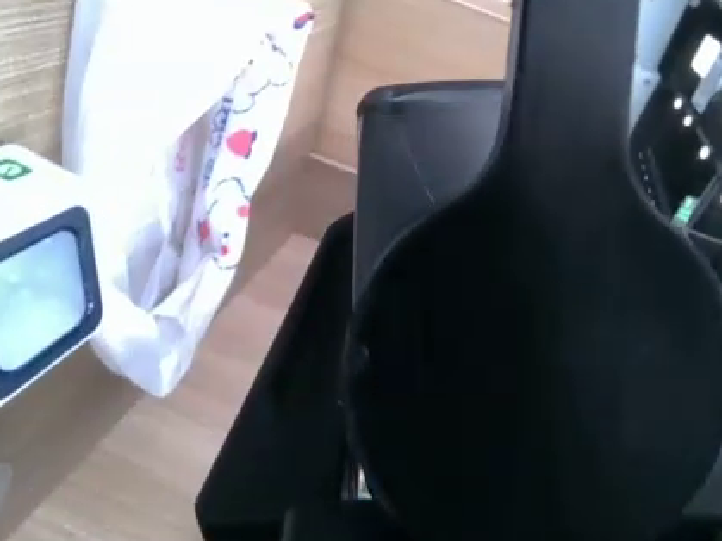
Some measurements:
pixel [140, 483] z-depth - 557 mm.
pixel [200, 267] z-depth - 545 mm.
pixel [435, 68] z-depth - 754 mm.
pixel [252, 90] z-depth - 478 mm.
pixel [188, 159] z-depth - 519 mm.
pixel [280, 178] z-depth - 786 mm.
